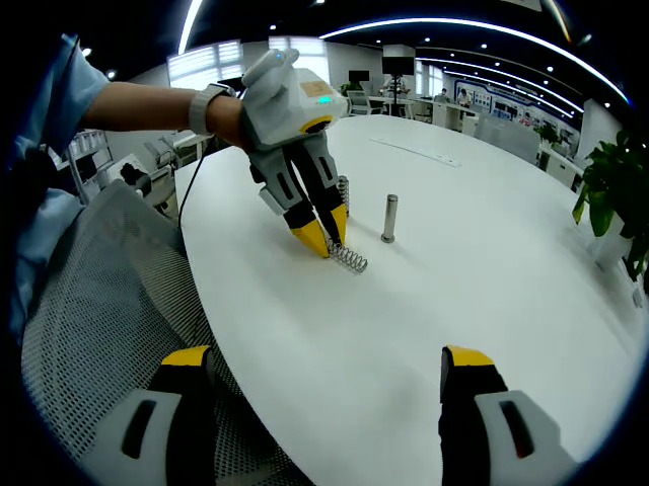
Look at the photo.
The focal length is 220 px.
Tell me the distance from the camera to the spot at pixel (x=233, y=256). Answer in cm. Number only.
Answer: 25.5
Give me the range from the camera to the spot at pixel (x=319, y=268). Answer in cm. Number only.
Answer: 23.2
please estimate depth for the spot at pixel (x=483, y=191)
Answer in cm. Number only.
Answer: 34.9
